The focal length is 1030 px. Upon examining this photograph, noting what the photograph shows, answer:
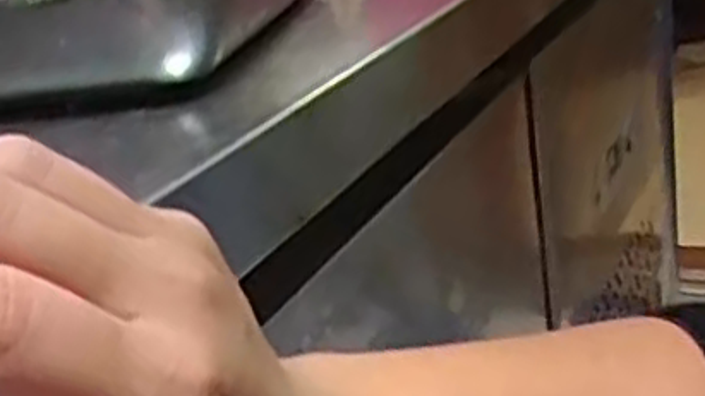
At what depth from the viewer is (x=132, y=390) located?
7.49 inches

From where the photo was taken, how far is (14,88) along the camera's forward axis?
387 millimetres

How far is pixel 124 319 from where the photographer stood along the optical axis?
20.0 cm

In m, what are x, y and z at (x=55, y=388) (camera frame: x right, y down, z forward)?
(-0.053, 0.034, 0.182)

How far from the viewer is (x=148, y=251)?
21.6 cm

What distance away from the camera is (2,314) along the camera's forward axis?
0.176m

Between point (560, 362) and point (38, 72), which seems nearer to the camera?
point (560, 362)

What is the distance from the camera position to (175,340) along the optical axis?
0.203m

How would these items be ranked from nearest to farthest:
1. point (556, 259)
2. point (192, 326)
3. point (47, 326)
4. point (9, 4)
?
1. point (47, 326)
2. point (192, 326)
3. point (9, 4)
4. point (556, 259)

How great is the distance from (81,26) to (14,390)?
8.22 inches

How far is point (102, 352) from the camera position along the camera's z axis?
0.188 meters

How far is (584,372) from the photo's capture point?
302 millimetres

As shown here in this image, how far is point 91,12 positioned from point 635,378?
0.216 metres

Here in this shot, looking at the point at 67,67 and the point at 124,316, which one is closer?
the point at 124,316

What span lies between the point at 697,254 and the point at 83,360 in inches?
95.09

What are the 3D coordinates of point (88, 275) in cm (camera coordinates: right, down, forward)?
(-5.2, 1.5, 20.0)

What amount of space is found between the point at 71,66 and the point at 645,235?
1.506 metres

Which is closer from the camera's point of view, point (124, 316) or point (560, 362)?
point (124, 316)

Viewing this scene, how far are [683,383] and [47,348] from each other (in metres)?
0.198

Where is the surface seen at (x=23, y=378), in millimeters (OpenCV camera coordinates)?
(-58, 32, 178)

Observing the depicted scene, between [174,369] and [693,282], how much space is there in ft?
6.843

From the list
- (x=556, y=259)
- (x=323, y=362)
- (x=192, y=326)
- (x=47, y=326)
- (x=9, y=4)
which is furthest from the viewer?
(x=556, y=259)

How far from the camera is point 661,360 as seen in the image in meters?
0.310
